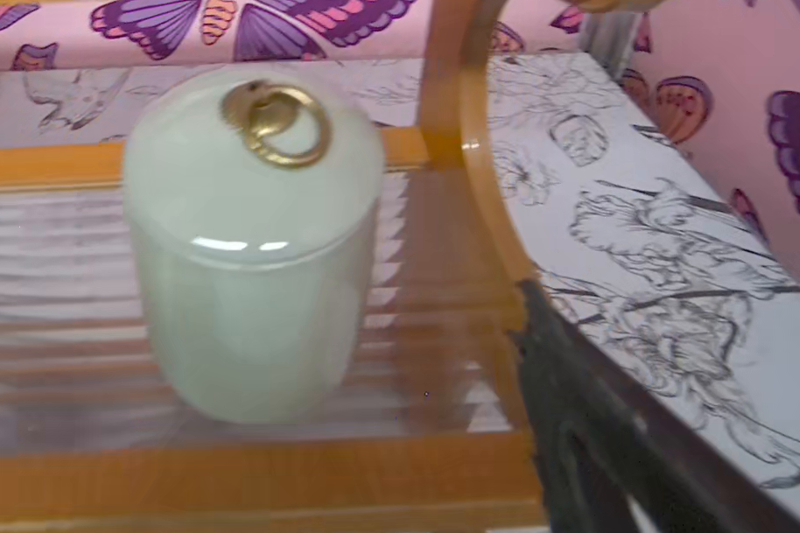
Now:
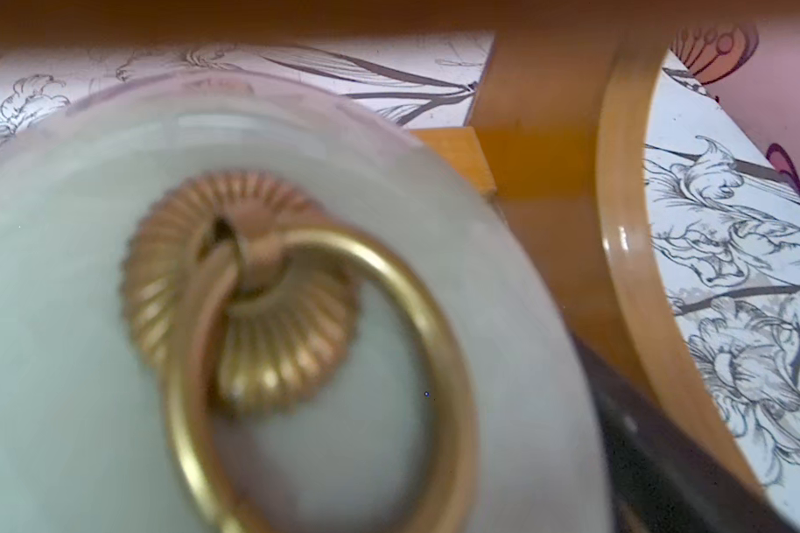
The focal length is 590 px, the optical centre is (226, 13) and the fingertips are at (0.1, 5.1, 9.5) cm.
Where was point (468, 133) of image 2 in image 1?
[415, 130]
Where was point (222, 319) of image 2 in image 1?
[253, 111]
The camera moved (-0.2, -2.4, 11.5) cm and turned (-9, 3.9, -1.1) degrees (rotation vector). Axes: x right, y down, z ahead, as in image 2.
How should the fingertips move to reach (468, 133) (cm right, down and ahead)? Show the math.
Match in image 1: (415, 130)
Lens distortion: small
Without the rotation = (415, 130) rotated by (9, -3.9, 1.1) degrees = (367, 38)
Shift in x = 367 − 468 = -101 px
Pixels from centre = 367 − 226 = 141 px
Depth = (focal length × move right − pixels from centre × move ahead) ÷ shift = (590 × (-0.2) − 141 × 11.5) ÷ (-101) = (-118 − 1621.5) ÷ (-101) = -1739.5 ÷ (-101) = 17.2 cm
Right of the camera ≈ 7.1 cm
Down from the camera ≈ 3.3 cm
Offset = (right, down, depth) − fingertips = (7.1, 3.3, 17.2) − (0.1, 5.1, 9.5) = (7.0, -1.8, 7.7) cm
Between the fingers? no
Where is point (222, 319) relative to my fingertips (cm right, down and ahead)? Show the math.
Match in image 1: (253, 111)
Lens distortion: small
Without the rotation = (253, 111) rotated by (9, -3.9, 1.1) degrees = (212, 17)
Shift in y = 17 − 319 = -302 px
Pixels from centre = 17 − 13 = 4 px
Depth = (focal length × move down − pixels from centre × move ahead) ÷ shift = (590 × (-2.4) − 4 × 11.5) ÷ (-302) = (-1416 − 46) ÷ (-302) = -1462 ÷ (-302) = 4.8 cm
Right of the camera = (x − centre x) × depth ÷ focal length = (222 − 226) × 4.8 ÷ 590 = 0.0 cm
Down from the camera = (y − centre y) × depth ÷ focal length = (319 − 13) × 4.8 ÷ 590 = 2.5 cm
Offset = (right, down, depth) − fingertips = (0.0, 2.5, 4.8) − (0.1, 5.1, 9.5) = (-0.1, -2.6, -4.7) cm
Between the fingers? no
